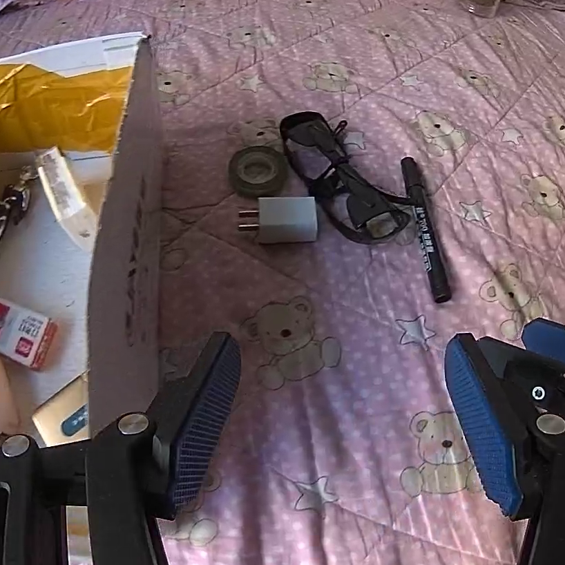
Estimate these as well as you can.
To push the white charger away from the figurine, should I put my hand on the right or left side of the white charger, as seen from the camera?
left
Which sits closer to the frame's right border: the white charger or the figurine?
the white charger
